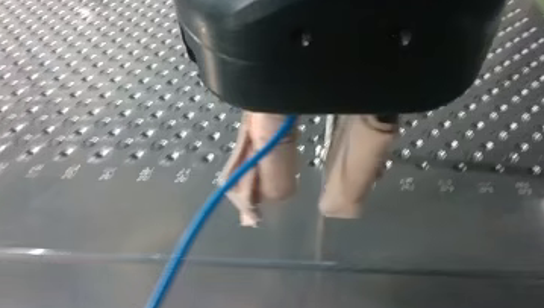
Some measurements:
1. In this picture, how far from the camera is the spot at column 412, row 132? Spell it out.
Two hundred seventy-four millimetres
2. Distance of the spot at column 188, row 146 from the lens? Spell it out.
Two hundred sixty-nine millimetres
3. The spot at column 414, row 185 vs the spot at column 534, row 282, which is nearer the lens?
The spot at column 534, row 282
